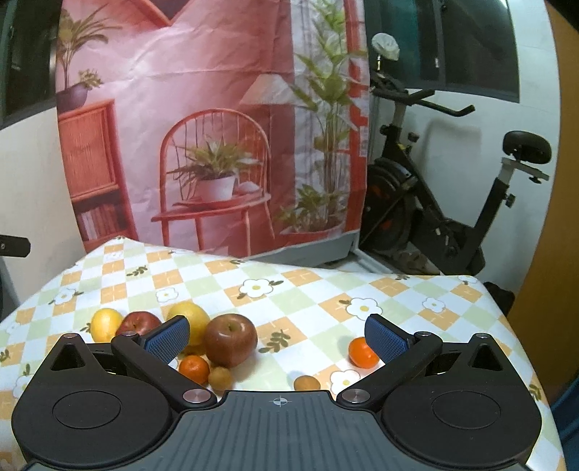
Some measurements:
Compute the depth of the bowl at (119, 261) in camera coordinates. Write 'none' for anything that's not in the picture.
none
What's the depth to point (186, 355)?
32.2cm, roughly.
